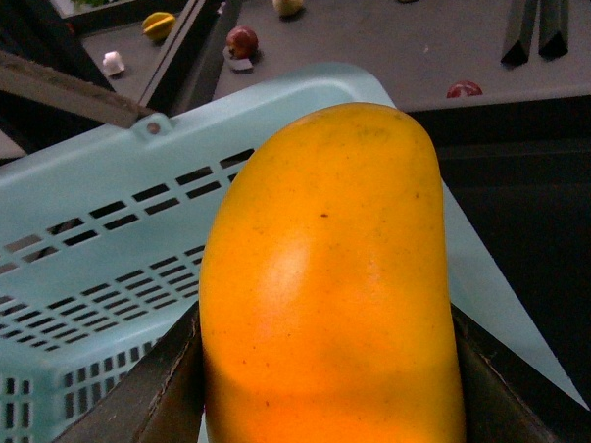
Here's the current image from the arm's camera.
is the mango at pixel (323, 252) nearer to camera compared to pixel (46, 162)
yep

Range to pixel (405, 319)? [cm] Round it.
7 centimeters

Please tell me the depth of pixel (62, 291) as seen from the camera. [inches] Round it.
11 inches

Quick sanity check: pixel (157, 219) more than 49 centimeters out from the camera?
nope

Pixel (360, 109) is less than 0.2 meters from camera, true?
yep

